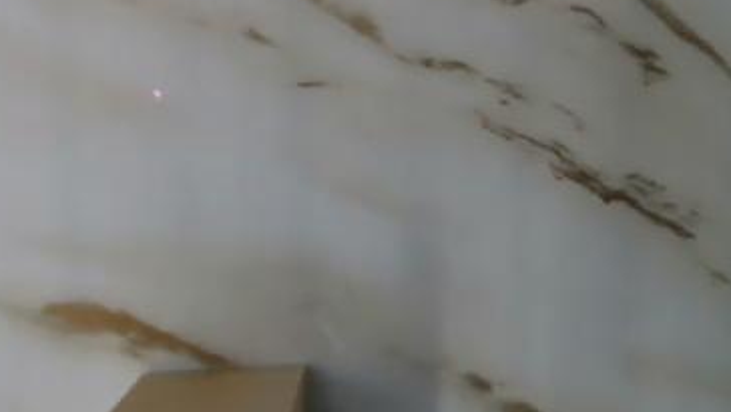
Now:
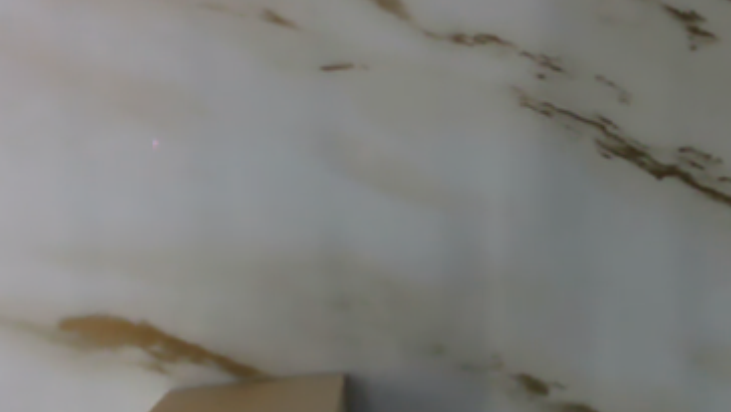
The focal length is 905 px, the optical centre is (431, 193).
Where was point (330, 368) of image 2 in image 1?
[292, 361]
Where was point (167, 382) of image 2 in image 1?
[141, 367]
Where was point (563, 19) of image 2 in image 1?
[527, 49]
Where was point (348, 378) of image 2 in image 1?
[308, 370]
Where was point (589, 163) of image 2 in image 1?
[543, 185]
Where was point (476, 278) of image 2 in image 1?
[433, 285]
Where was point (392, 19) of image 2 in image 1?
[367, 41]
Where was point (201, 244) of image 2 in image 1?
[180, 242]
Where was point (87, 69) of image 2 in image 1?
[78, 74]
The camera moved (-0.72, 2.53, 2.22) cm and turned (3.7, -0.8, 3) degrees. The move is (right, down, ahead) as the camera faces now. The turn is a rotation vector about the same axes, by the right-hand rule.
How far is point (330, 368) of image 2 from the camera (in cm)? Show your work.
Same point in image 1: (292, 361)
Lens distortion: small
With the camera's turn undone = (292, 361) rotated by (-3.7, 0.8, -3) degrees = (314, 429)
Parallax in y = 429 - 368 = 61 px
Pixels from centre = 429 - 193 = 236 px
Depth = (focal length * move down - pixels from centre * move ahead) / parallax = (905 * 2.53 - 236 * 2.22) / 61 = (2289.65 - 523.92) / 61 = 1765.73 / 61 = 28.9 cm
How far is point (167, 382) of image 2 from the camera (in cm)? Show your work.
Same point in image 1: (141, 367)
Lens distortion: small
With the camera's turn undone = (141, 367) rotated by (-3.7, 0.8, -3) degrees = (162, 442)
Parallax in y = 442 - 382 = 60 px
Pixels from centre = 442 - 193 = 249 px
Depth = (focal length * move down - pixels from centre * move ahead) / parallax = (905 * 2.53 - 249 * 2.22) / 60 = (2289.65 - 552.78) / 60 = 1736.87 / 60 = 28.9 cm
